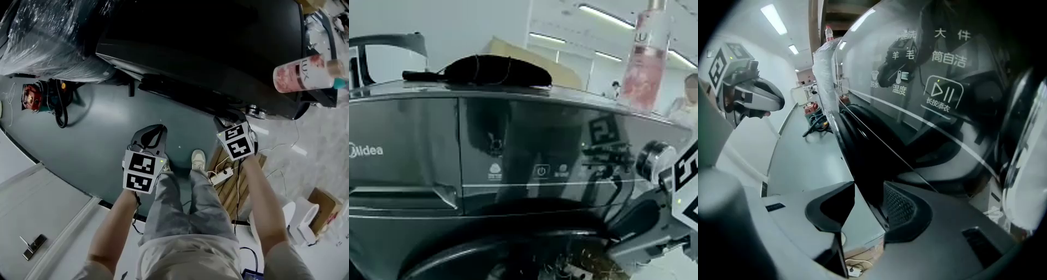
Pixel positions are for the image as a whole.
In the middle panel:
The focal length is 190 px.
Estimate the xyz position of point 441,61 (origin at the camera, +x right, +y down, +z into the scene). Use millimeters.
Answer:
(-598, -607, 1368)

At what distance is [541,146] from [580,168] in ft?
0.20

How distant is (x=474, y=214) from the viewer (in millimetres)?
205

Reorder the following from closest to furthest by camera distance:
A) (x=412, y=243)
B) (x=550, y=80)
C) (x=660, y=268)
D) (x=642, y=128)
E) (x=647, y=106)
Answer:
(x=412, y=243), (x=642, y=128), (x=647, y=106), (x=550, y=80), (x=660, y=268)

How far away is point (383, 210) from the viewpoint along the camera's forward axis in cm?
18.3

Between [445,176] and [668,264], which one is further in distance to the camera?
[668,264]

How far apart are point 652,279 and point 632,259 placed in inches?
61.23

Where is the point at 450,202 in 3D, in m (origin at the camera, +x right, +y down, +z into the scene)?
(-0.084, 0.067, 0.196)

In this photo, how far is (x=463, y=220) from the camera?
204 mm

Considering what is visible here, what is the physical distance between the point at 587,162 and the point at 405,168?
206 millimetres

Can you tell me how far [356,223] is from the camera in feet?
0.58

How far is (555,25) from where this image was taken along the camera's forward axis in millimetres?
4501

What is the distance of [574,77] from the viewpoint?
1.13 metres

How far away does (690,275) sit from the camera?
1.03 m

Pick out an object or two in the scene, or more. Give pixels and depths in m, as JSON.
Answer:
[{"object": "control panel", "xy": [496, 150], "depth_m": 0.189}]

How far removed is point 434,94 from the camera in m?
0.17

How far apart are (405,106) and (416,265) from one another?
0.690 ft

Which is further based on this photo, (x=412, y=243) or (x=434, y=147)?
(x=412, y=243)
